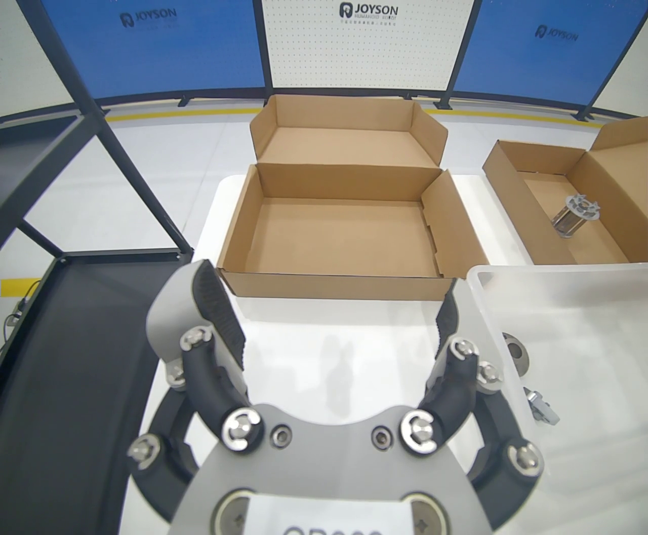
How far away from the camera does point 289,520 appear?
0.158 ft

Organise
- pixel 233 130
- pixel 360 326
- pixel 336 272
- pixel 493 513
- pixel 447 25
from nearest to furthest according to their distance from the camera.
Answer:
pixel 493 513 < pixel 360 326 < pixel 336 272 < pixel 447 25 < pixel 233 130

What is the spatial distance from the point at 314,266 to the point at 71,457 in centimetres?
49.8

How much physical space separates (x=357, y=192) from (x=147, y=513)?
0.491 metres

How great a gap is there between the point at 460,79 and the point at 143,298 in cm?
232.1

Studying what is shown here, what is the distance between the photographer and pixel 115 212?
1293mm

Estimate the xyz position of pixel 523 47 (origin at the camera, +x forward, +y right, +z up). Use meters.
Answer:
(1.435, 1.376, 1.491)

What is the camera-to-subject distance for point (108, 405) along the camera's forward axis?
398 mm

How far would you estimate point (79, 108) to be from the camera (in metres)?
0.321

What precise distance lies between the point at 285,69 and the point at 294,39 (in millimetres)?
181

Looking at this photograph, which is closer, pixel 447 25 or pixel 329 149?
pixel 329 149

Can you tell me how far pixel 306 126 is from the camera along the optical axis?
1.727ft

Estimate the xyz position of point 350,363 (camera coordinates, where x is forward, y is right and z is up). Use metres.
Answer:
(0.286, 0.039, -0.110)

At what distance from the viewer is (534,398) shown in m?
0.248

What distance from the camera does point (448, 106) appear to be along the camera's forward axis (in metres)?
1.855

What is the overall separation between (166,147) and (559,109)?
3.093 metres

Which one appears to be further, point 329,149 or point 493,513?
point 329,149

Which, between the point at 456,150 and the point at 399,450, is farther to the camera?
the point at 456,150

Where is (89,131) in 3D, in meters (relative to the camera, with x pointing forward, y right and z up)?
(0.328, -0.334, 0.202)

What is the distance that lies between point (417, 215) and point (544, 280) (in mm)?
212

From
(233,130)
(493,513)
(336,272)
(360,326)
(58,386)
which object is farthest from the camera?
(233,130)

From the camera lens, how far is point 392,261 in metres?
0.368

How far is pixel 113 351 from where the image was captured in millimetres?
457
